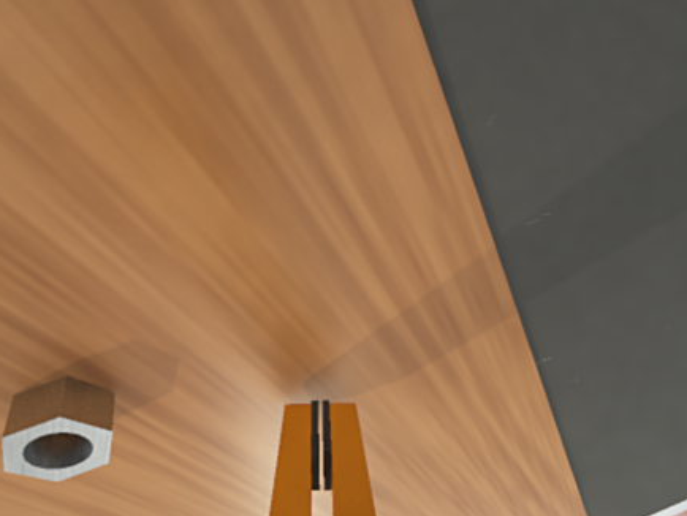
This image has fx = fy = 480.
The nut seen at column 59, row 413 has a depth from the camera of 9.1 centimetres.
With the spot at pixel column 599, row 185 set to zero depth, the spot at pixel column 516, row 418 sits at 5.9 centimetres.
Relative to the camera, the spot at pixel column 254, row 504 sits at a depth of 15.5 centimetres.
